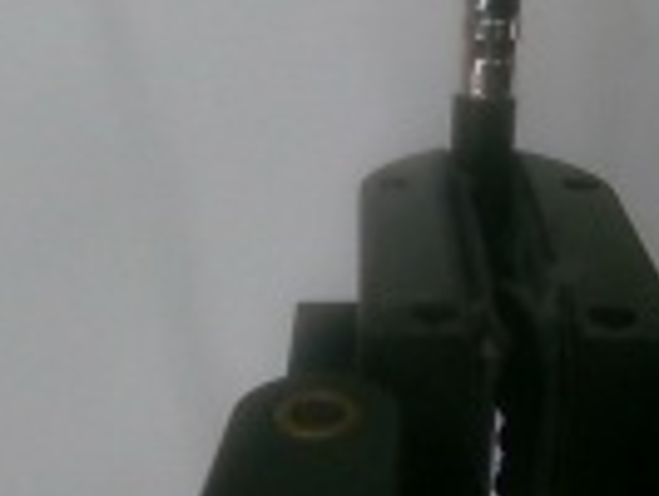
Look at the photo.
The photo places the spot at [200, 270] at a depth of 19 cm.
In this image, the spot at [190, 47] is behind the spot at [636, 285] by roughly 12 cm.
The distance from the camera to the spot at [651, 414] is 8 cm.
